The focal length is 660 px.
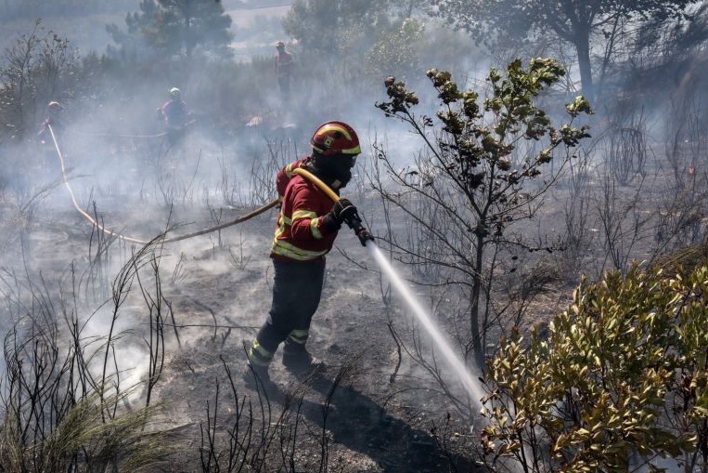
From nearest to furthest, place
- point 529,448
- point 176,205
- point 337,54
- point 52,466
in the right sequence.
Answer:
point 52,466
point 529,448
point 176,205
point 337,54

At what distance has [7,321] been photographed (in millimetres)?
5656

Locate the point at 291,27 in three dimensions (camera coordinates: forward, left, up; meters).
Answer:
(24.28, 2.26, 7.63)

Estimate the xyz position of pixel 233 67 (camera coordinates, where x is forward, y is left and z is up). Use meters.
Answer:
(22.35, 4.04, 5.67)

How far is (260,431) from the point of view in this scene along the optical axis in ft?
13.4

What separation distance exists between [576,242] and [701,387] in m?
4.49

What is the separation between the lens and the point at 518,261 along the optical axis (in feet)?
21.8

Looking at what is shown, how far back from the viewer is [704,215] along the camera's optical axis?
19.9 ft

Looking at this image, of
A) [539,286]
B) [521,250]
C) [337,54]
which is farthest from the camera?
[337,54]

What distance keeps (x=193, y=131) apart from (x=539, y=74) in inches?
543

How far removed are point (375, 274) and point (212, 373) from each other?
228 cm

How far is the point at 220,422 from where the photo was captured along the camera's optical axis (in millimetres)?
4228

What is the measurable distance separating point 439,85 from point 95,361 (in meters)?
3.16

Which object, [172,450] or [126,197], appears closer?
[172,450]

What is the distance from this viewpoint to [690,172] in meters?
9.50

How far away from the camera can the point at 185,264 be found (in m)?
6.99

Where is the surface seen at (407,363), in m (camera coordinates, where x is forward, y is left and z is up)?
(4.93, -0.41, -0.96)

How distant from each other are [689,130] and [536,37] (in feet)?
14.8

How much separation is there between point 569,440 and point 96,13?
53.5 meters

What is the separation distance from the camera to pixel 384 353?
5115 mm

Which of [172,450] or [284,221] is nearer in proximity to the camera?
[172,450]

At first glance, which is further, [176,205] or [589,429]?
[176,205]

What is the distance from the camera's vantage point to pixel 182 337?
538 cm
